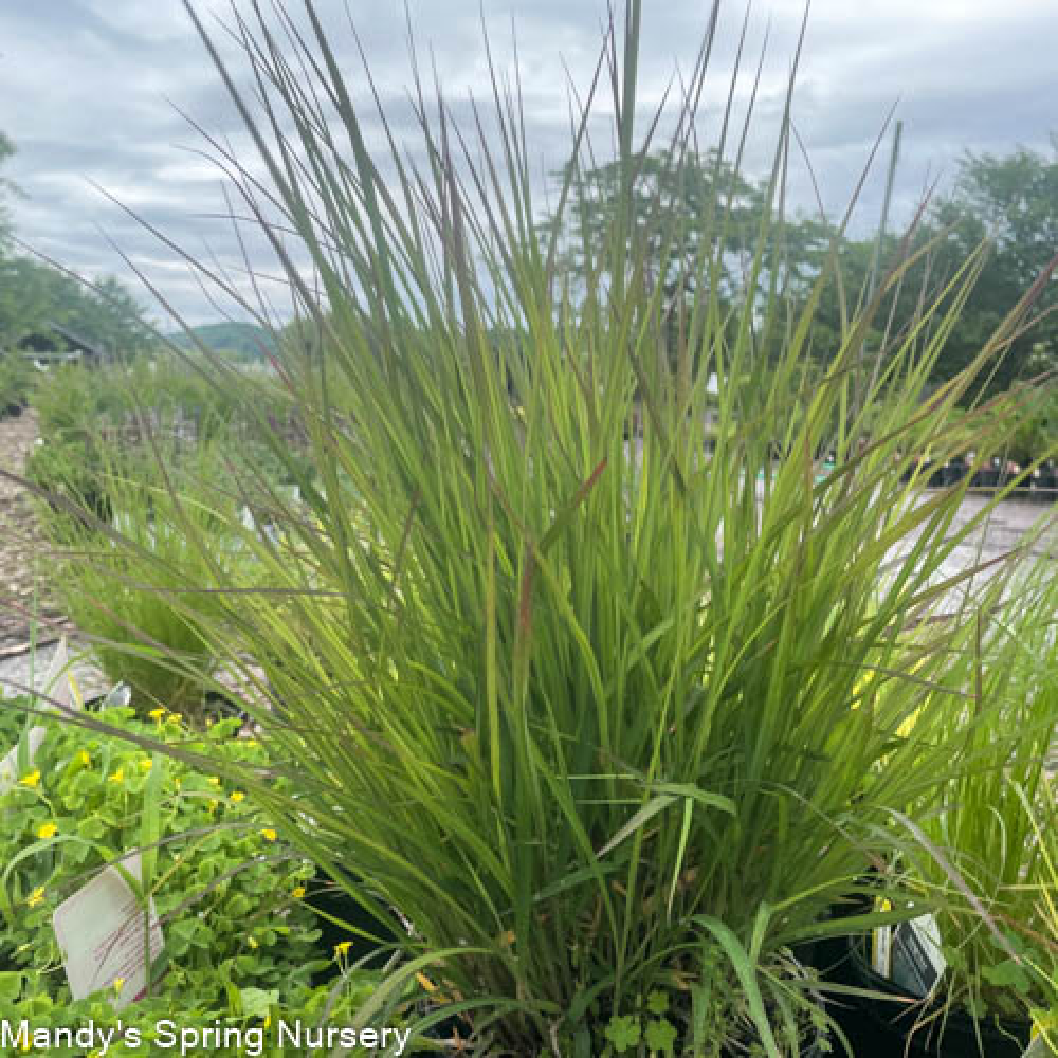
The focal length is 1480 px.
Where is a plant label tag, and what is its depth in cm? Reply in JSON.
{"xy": [108, 936], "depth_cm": 101.2}
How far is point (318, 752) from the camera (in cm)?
93.6
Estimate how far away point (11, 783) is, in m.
1.26
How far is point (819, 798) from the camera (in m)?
0.88
